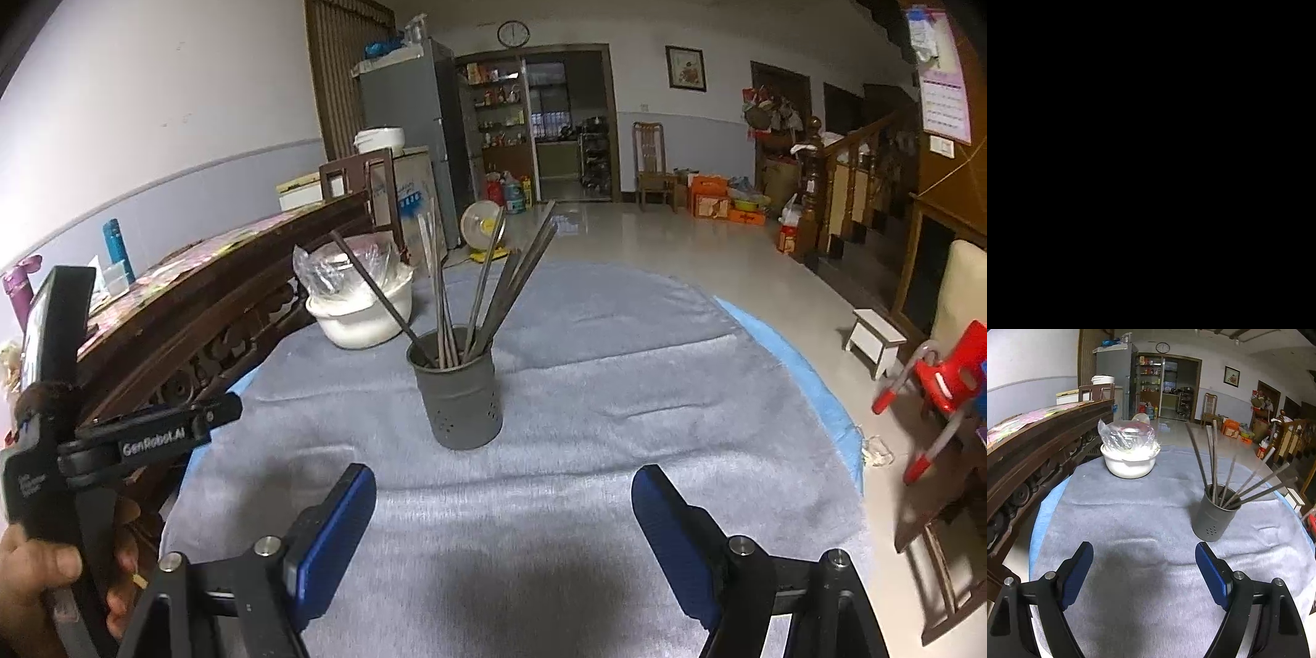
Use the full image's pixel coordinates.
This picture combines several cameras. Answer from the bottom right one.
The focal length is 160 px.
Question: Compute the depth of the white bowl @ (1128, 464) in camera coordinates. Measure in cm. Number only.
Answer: 41.8

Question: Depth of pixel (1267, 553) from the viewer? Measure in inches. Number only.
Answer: 11.4

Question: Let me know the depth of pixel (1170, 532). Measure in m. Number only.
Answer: 0.330

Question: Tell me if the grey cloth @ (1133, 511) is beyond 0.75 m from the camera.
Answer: No.

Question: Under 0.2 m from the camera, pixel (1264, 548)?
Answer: No.

